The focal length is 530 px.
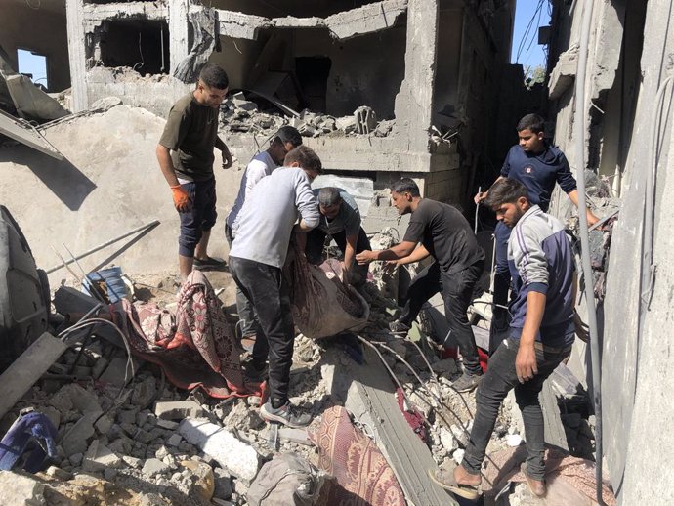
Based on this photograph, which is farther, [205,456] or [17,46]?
[17,46]

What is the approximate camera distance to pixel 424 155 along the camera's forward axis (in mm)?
6738

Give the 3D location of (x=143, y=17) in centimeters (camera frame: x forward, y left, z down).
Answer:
(805, 297, -362)

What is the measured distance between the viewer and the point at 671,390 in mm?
1848

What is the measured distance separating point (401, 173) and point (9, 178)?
4.89 m

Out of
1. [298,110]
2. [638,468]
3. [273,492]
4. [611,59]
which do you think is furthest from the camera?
[298,110]

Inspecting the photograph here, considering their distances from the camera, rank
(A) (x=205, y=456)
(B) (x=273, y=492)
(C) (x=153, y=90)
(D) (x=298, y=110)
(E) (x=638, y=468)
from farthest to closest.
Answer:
(D) (x=298, y=110)
(C) (x=153, y=90)
(A) (x=205, y=456)
(B) (x=273, y=492)
(E) (x=638, y=468)

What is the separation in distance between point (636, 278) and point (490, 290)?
13.9 ft

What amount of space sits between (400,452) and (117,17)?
25.2 feet

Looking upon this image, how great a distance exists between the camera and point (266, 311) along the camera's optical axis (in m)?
3.43

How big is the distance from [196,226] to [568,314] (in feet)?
10.1

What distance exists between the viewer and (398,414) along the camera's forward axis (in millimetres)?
3867

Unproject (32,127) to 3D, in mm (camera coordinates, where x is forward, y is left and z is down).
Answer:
(6699, 3881, -1601)

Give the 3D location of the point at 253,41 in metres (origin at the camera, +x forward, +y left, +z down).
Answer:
(9.58, 1.52, -3.86)

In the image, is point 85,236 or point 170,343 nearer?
point 170,343

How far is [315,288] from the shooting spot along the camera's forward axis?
3.91 m

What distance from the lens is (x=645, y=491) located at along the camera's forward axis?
2043 mm

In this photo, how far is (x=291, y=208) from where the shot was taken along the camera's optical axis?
3447 mm

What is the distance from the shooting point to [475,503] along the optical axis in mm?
3484

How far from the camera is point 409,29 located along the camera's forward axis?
22.5 feet

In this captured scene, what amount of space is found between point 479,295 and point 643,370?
15.6 feet

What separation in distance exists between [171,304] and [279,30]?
738 centimetres

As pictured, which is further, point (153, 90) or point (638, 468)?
point (153, 90)
